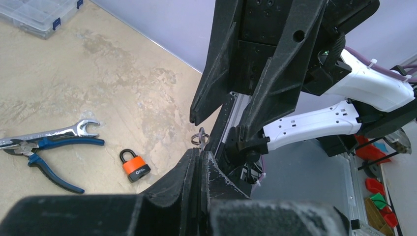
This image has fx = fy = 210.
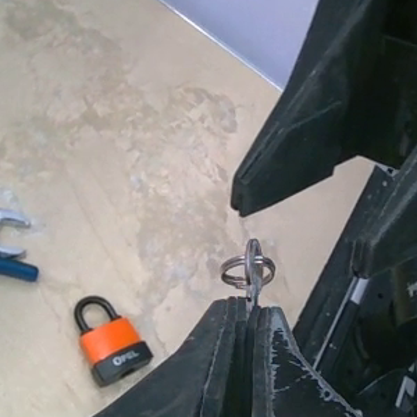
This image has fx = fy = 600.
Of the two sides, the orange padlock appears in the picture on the left.
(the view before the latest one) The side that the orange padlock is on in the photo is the left.
